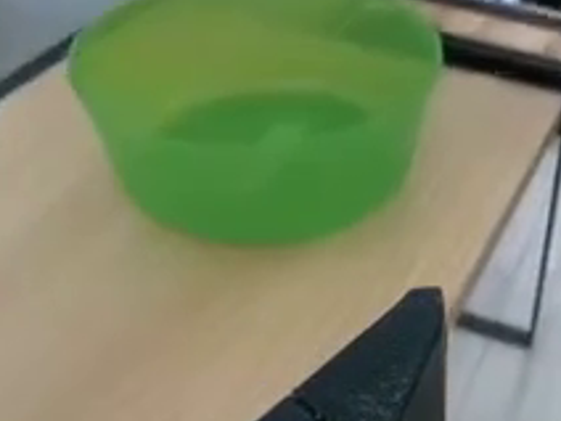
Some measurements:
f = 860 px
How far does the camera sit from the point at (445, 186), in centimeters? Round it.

30 centimeters.

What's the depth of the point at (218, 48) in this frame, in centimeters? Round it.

32 centimeters.

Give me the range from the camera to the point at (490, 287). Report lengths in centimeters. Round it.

48 centimeters.

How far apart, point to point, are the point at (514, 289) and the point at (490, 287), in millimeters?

14 millimeters.

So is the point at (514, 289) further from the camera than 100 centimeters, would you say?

No.

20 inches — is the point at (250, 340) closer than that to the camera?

Yes.

